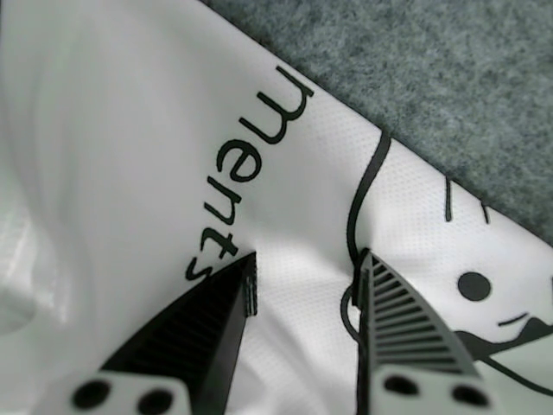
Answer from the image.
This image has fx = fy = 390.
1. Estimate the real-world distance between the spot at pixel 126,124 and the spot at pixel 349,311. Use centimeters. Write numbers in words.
Ten centimetres
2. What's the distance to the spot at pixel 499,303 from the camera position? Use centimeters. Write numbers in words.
Fifteen centimetres
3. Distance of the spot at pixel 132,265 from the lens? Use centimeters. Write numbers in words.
Fourteen centimetres
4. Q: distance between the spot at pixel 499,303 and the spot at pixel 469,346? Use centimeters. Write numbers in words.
Two centimetres
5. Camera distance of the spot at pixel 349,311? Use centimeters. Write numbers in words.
Fifteen centimetres
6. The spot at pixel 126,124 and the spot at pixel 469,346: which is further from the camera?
The spot at pixel 469,346
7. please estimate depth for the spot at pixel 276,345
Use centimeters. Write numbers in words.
Fifteen centimetres
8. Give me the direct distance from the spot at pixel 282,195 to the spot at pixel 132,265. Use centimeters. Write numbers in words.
Six centimetres
